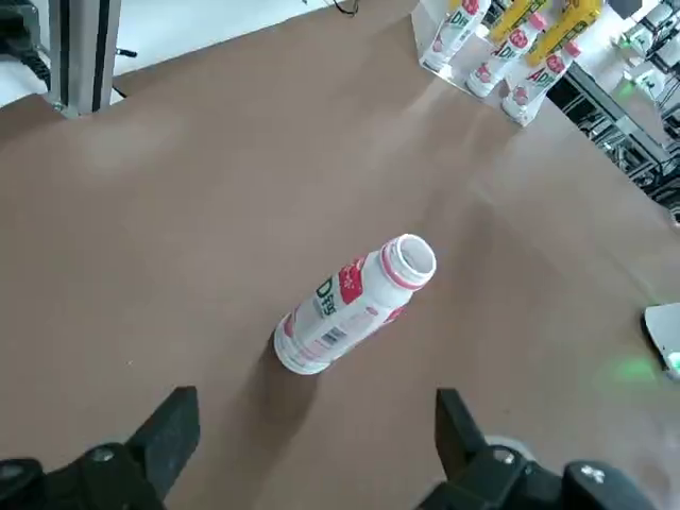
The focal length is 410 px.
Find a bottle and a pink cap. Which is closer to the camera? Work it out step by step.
Bottle: pixel (364, 296), depth ≈ 30.7 cm
Pink cap: pixel (537, 20), depth ≈ 89.2 cm
Compare the depths: 30.7 < 89.2
Answer: bottle
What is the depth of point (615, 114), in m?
1.82
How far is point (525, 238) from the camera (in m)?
0.79
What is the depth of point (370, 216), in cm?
59.3
